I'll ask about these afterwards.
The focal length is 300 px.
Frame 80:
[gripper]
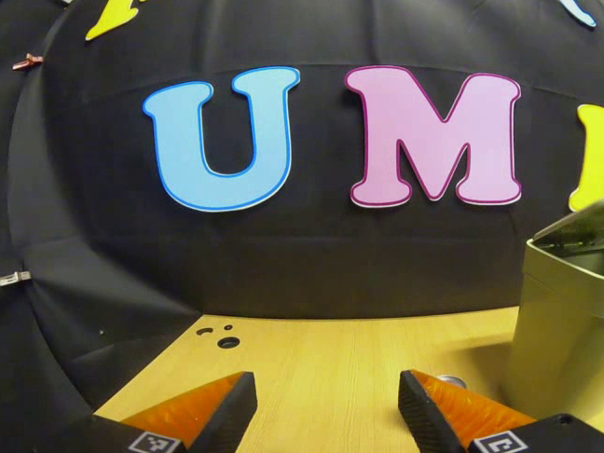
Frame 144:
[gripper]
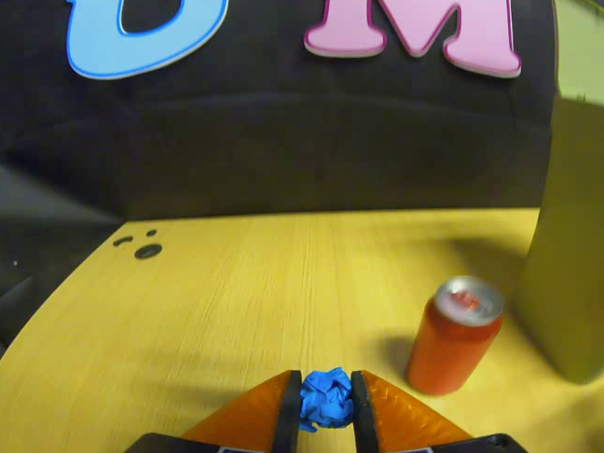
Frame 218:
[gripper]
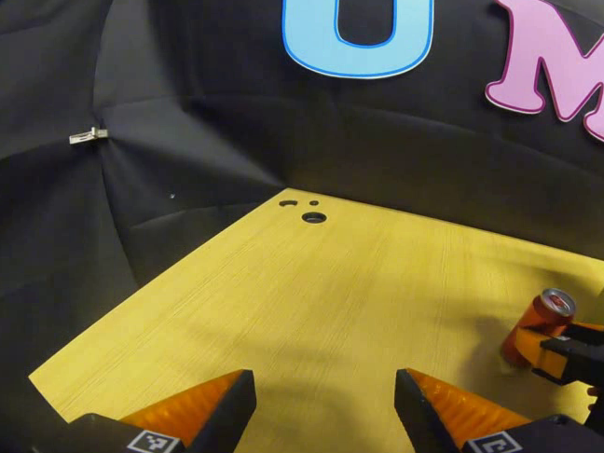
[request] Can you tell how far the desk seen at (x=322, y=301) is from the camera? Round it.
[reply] about 41 cm
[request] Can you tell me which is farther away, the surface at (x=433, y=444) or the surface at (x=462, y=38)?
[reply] the surface at (x=462, y=38)
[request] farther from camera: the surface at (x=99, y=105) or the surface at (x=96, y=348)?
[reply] the surface at (x=99, y=105)
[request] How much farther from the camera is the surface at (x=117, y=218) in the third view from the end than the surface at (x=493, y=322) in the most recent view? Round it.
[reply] 26 cm
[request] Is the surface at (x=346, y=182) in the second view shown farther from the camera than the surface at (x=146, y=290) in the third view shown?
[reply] yes
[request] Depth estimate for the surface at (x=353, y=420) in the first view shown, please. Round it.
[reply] about 36 cm
